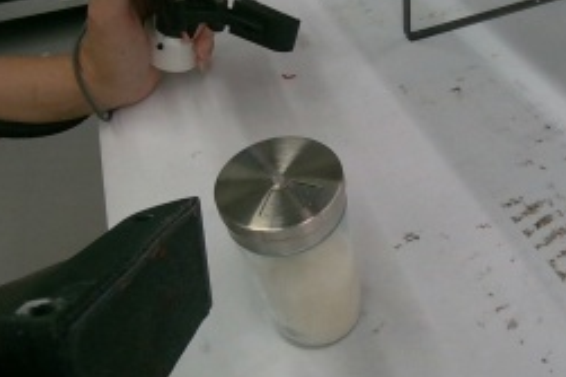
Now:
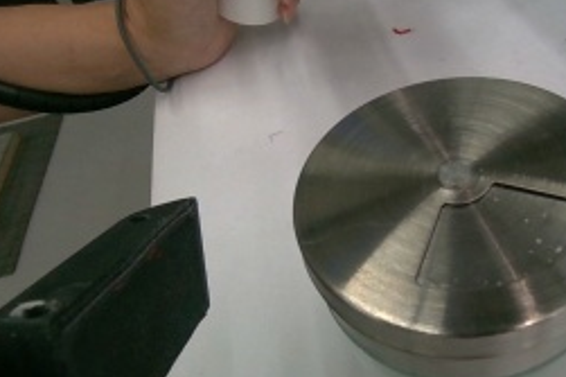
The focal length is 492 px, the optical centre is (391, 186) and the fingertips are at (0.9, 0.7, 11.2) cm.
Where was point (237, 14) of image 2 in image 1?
[165, 64]
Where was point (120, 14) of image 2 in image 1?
[76, 67]
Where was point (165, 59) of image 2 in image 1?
[110, 98]
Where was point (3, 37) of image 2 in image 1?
out of view
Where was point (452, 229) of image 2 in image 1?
[280, 198]
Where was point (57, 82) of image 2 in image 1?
[22, 115]
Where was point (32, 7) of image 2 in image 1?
[2, 60]
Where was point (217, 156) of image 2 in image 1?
[153, 169]
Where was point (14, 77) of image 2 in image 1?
out of view
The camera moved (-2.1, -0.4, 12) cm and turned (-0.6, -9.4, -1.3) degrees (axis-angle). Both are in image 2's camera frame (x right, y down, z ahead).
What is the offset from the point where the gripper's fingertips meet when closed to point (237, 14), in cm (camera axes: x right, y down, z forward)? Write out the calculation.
In image 1: (165, 64)
Lens distortion: small
Without the rotation = (165, 64) rotated by (0.6, 9.4, 1.3) degrees = (259, 62)
Disparity in y = 62 - 14 = 48 px
Pixels from centre = 62 - 186 = -124 px
Depth = (focal length × move down - pixels from centre × move ahead) / disparity = (492 × (-0.4) - (-124) × 12) / 48 = (-196.8 - (-1488)) / 48 = 1291.2 / 48 = 26.9 cm
Right of the camera = (x - centre x) × depth / focal length = (237 - 391) × 26.9 / 492 = -8.4 cm
Down from the camera = (y - centre y) × depth / focal length = (14 - 186) × 26.9 / 492 = -9.4 cm
Offset = (right, down, depth) - fingertips = (-8.4, -9.4, 26.9) - (0.9, 0.7, 11.2) = (-9.3, -10.1, 15.7) cm
Between the fingers? no
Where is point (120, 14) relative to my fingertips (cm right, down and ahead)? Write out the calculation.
In image 1: (76, 67)
Lens distortion: small
Without the rotation = (76, 67) rotated by (0.6, 9.4, 1.3) degrees = (182, 66)
Disparity in x = 182 - 120 = 62 px
Pixels from centre = 182 - 391 = -209 px
Depth = (focal length × move right - pixels from centre × move ahead) / disparity = (492 × (-2.1) - (-209) × 12) / 62 = (-1033.2 - (-2508)) / 62 = 1474.8 / 62 = 23.8 cm
Right of the camera = (x - centre x) × depth / focal length = (120 - 391) × 23.8 / 492 = -13.1 cm
Down from the camera = (y - centre y) × depth / focal length = (14 - 186) × 23.8 / 492 = -8.3 cm
Offset = (right, down, depth) - fingertips = (-13.1, -8.3, 23.8) - (0.9, 0.7, 11.2) = (-14.0, -9.0, 12.6) cm
Between the fingers? no
